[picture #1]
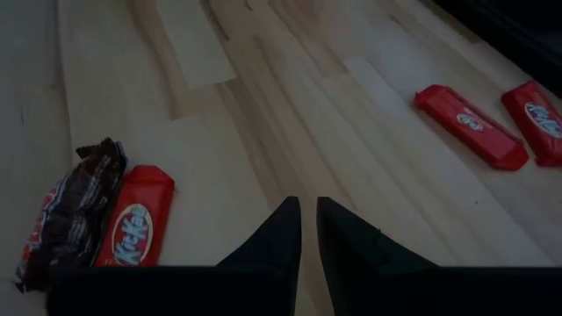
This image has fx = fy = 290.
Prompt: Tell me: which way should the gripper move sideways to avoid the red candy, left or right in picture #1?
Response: Right.

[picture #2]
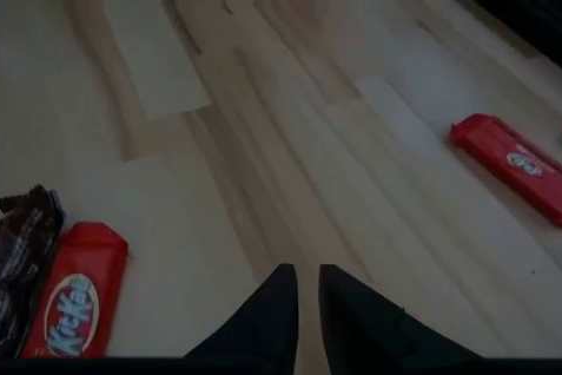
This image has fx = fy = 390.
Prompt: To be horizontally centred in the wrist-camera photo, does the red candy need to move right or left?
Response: Right.

